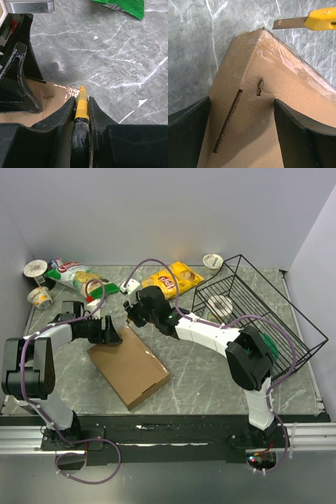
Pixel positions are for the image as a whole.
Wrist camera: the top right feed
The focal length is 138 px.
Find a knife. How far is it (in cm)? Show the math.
Location: (331, 17)
Edges: (315, 10), (316, 30)
Size in the image = sqrt((316 - 315)^2 + (30 - 10)^2) = 20 px
Physical size: about 1.4 cm
Depth = focal length * physical size / size in the image = 138 * 1.4 / 20 = 9.7 cm
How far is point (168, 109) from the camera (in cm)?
15.0
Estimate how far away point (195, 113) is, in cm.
10.6
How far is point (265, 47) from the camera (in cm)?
13.1
